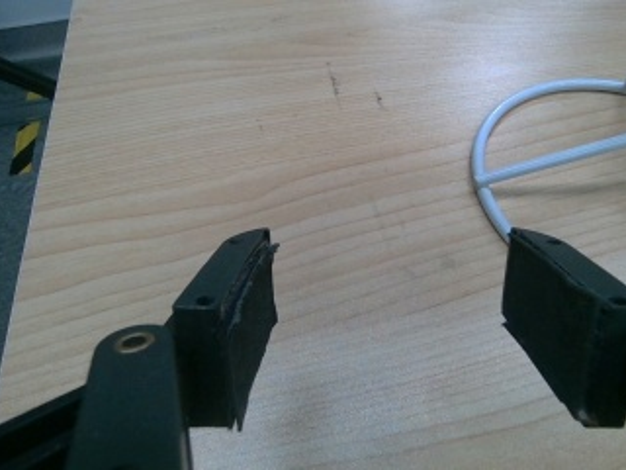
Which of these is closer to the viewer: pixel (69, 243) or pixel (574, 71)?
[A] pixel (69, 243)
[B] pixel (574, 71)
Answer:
[A]
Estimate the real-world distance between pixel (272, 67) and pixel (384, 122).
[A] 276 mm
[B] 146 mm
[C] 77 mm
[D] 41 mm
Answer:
[C]
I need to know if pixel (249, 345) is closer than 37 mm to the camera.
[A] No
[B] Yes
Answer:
[A]
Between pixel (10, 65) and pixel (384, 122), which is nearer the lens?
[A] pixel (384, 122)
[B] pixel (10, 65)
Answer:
[A]
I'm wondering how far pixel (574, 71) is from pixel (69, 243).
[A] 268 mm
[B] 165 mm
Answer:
[A]
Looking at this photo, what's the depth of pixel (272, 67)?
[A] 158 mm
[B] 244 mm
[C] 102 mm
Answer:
[B]
